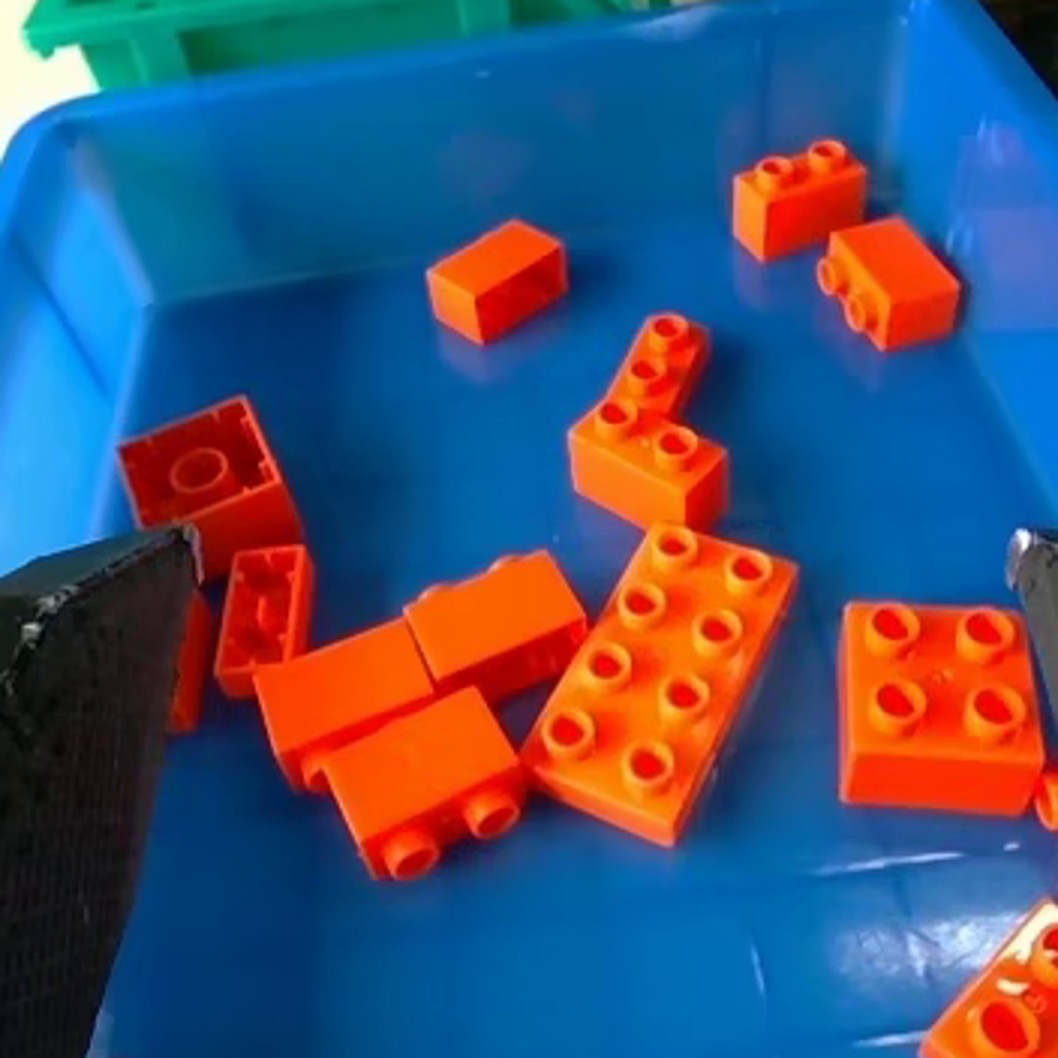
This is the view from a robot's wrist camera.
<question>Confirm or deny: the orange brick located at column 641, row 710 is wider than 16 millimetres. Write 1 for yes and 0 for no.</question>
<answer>1</answer>
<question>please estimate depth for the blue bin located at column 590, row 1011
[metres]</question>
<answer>Approximately 0.18 metres.</answer>
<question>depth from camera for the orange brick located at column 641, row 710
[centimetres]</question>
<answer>Approximately 20 centimetres.</answer>
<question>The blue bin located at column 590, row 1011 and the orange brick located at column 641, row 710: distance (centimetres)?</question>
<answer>Approximately 5 centimetres.</answer>
